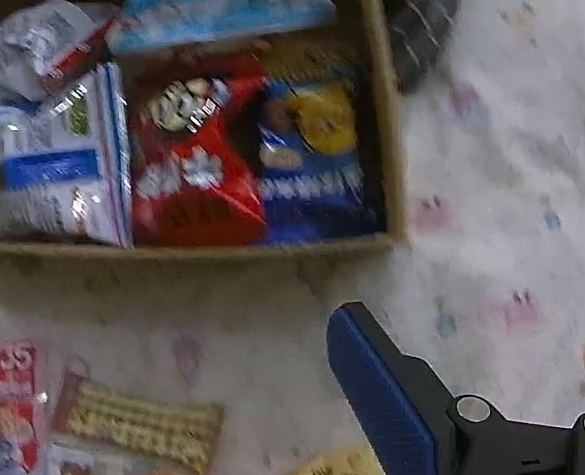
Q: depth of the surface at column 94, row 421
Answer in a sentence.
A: Relative to the camera, the surface at column 94, row 421 sits at a depth of 23.8 centimetres.
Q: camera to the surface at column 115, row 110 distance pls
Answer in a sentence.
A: The surface at column 115, row 110 appears at a camera distance of 26.4 centimetres.
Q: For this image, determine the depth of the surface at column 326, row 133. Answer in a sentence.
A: The surface at column 326, row 133 appears at a camera distance of 23.9 centimetres.
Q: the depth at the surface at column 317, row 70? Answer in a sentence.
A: The surface at column 317, row 70 sits 24.8 centimetres from the camera.
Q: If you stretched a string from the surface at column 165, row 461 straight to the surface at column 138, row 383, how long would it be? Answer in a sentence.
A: The direct distance between the surface at column 165, row 461 and the surface at column 138, row 383 works out to 4.7 centimetres.
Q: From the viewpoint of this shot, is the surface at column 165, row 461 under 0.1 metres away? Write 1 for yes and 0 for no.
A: 0
